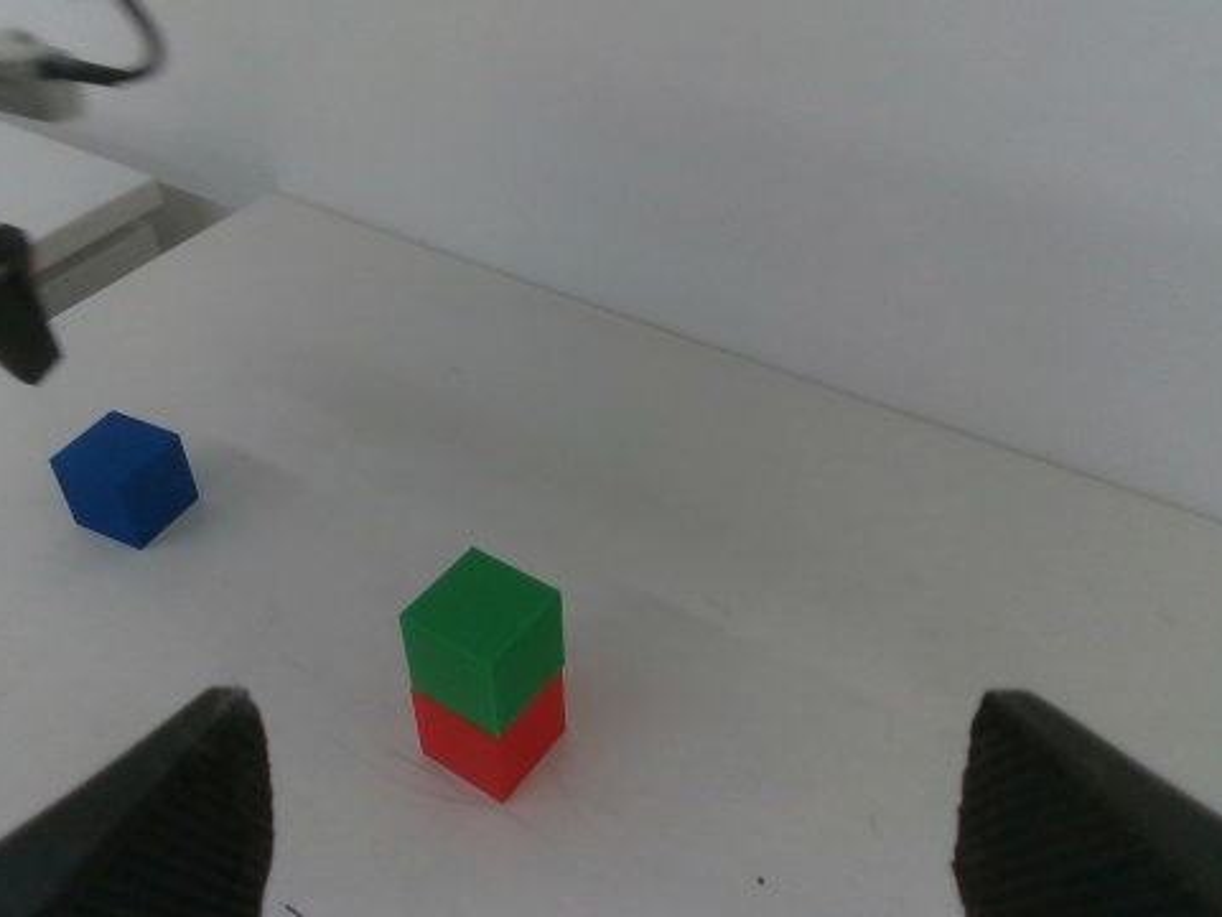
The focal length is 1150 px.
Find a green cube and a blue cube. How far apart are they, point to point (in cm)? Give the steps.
Green cube: pixel (482, 625), depth ≈ 47.8 cm
Blue cube: pixel (118, 467), depth ≈ 63.5 cm
Difference across the image ≈ 22.0 cm
Depth difference = 63.5 − 47.8 = 15.7 cm
Total distance = √(difference across the image² + depth difference²) = √(22.0² + 15.7²) = 27.0 cm
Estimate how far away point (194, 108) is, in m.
0.995
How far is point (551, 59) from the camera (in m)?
0.745
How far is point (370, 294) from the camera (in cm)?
83.4
